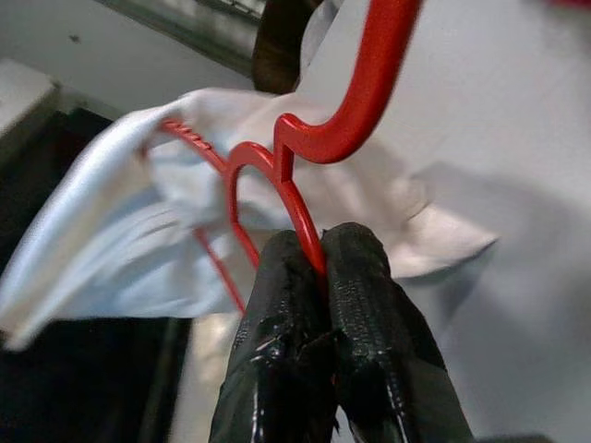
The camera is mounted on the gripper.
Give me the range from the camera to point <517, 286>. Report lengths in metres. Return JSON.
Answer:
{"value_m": 0.179}
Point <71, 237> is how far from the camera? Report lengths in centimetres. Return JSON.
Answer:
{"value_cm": 24.2}
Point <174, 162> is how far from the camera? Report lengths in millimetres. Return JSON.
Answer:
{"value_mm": 211}
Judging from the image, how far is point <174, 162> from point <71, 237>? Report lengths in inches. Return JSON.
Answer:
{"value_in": 3.7}
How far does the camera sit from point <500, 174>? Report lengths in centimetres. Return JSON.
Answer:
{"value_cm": 21.4}
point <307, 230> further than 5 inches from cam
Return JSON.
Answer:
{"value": false}
